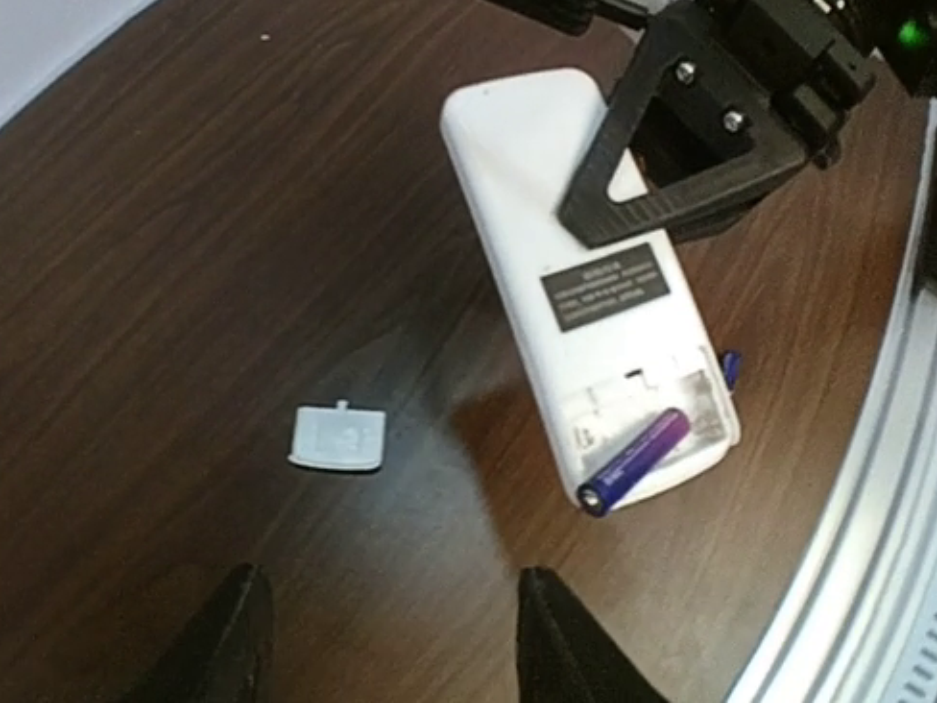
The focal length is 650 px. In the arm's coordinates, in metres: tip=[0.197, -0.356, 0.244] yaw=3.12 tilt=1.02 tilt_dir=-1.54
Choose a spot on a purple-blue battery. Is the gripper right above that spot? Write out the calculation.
Purple-blue battery: pixel (663, 435)
Where the gripper would land: (429, 633)
Error right in the picture ≈ 0.068 m
Error up in the picture ≈ 0.044 m
Picture right, in the arm's axes = (cos(yaw), sin(yaw)) = (cos(3.12), sin(3.12)) = (-1.000, 0.022)
Picture up, in the arm's axes = (-sin(yaw), cos(yaw)) = (-0.022, -1.000)
Move = error right × picture right + error up × picture up = 0.068 × (-1.000, 0.022) + 0.044 × (-0.022, -1.000) = (-0.069, -0.043) m
Target = tip + move = (0.197, -0.356) + (-0.069, -0.043) = (0.128, -0.399) m
Distance to move = √((-0.069)² + (-0.043)²) = 0.081 m
Lined up (within 0.02 m)? 0.081 ≥ 0.02, so no
